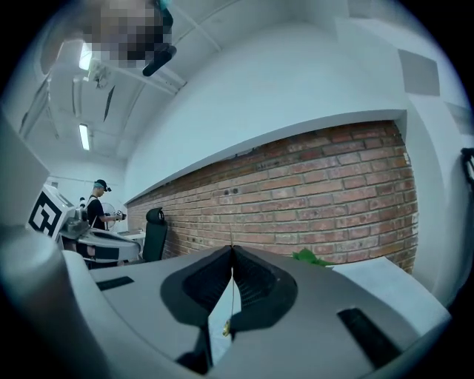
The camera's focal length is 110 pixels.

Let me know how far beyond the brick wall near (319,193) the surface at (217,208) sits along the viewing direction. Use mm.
about 306 mm
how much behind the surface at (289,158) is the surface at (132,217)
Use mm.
about 1568 mm
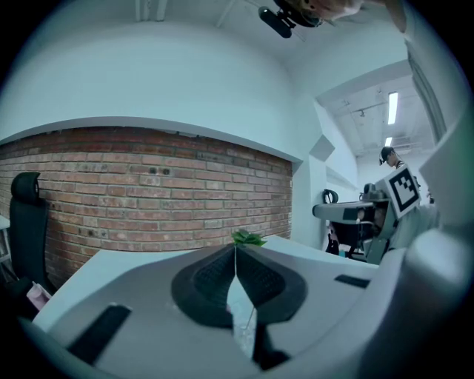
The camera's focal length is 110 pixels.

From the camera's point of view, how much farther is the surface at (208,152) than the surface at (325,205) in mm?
about 500 mm
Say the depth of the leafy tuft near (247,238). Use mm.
about 458 mm
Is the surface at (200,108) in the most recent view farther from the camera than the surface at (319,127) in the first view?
yes
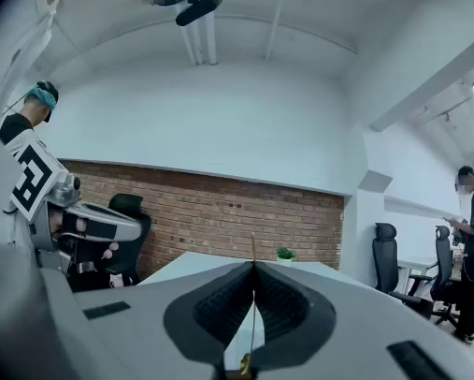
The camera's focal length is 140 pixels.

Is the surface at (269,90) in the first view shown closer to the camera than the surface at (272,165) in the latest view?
yes
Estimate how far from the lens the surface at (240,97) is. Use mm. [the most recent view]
about 1264 mm
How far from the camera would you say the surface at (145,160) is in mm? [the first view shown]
about 1434 mm
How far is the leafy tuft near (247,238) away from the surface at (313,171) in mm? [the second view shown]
about 890 mm
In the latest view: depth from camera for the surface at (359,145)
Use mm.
about 1026 mm
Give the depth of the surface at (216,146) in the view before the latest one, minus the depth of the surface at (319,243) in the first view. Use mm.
250 mm
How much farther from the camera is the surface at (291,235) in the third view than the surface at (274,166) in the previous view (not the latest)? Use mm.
227 mm
